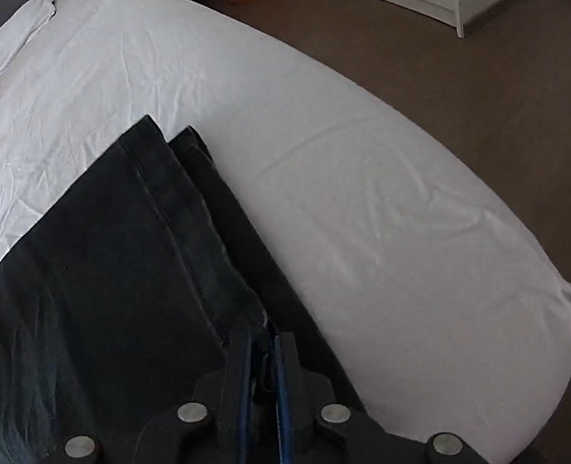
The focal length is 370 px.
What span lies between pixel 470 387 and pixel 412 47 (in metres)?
1.134

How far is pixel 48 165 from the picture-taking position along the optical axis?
0.314m

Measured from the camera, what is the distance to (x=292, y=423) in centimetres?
7.2

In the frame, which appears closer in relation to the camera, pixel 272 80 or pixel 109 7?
pixel 272 80

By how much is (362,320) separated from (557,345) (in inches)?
3.26

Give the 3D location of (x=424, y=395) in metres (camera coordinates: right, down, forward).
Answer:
(0.052, 0.060, 0.121)

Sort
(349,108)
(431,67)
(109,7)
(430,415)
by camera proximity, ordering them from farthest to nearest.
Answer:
(431,67)
(109,7)
(349,108)
(430,415)

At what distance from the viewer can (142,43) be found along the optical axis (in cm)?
36.3

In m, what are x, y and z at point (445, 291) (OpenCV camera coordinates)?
(0.064, 0.023, 0.137)

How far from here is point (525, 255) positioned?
131 millimetres

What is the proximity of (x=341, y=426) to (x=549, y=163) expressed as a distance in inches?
35.35

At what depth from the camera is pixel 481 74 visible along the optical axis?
0.868 meters

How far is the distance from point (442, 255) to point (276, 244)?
75mm

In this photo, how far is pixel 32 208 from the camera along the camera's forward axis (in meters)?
0.288

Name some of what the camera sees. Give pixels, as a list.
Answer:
- pant leg [116,280]

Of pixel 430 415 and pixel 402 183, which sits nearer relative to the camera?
pixel 430 415

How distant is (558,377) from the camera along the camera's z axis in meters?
0.105

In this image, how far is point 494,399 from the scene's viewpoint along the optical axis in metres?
0.111
